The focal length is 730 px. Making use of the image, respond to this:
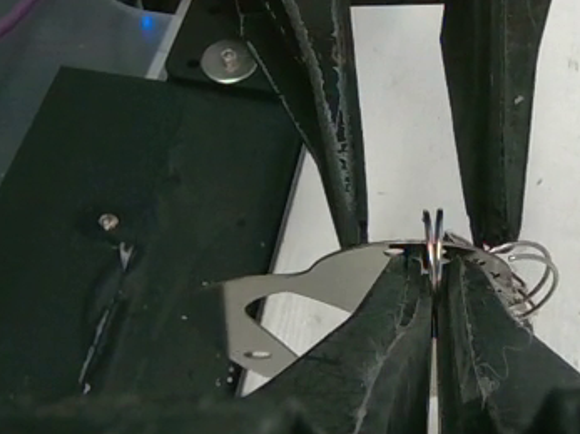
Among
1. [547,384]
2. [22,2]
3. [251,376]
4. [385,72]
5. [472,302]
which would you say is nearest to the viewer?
[547,384]

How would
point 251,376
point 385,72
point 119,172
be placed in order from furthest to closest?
point 385,72 → point 119,172 → point 251,376

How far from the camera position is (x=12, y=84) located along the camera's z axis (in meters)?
0.416

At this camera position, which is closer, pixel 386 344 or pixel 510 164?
pixel 386 344

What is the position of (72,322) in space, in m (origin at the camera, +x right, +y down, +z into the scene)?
(-0.092, 0.046, 0.345)

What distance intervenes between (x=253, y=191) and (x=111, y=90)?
9.8 centimetres

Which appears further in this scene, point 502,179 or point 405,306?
point 502,179

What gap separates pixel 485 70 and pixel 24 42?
35.0 cm

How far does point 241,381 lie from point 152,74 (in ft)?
0.588

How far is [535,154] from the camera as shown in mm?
371

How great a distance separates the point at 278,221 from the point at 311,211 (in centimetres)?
1.7

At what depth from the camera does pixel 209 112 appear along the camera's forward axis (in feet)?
1.301

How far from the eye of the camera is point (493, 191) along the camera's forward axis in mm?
142

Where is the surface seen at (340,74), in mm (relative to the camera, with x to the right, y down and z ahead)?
(10, -27, 137)

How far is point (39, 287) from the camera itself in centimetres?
35.5

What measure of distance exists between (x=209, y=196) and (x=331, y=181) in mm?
233

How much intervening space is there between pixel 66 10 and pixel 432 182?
232 mm

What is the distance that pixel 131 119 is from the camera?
398mm

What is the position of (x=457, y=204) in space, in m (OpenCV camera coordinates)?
(0.085, -0.006, 0.361)

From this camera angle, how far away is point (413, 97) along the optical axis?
1.300 feet

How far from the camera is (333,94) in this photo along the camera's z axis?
138mm

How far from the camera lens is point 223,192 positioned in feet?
1.224
